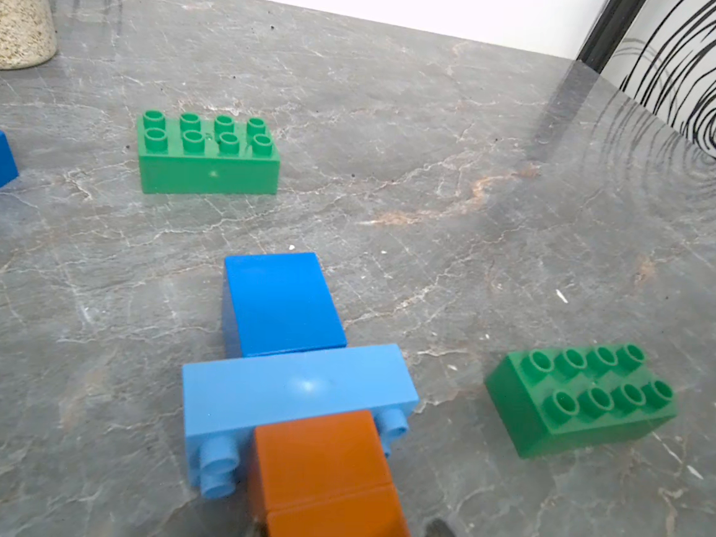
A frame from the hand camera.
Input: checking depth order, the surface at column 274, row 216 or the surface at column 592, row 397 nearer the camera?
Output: The surface at column 592, row 397
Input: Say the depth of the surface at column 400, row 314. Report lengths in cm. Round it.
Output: 18 centimeters
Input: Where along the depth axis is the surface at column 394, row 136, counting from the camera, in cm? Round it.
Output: 30 centimeters
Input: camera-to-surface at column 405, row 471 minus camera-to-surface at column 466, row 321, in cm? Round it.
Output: -6 centimeters
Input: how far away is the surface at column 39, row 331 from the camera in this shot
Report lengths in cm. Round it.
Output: 13 centimeters
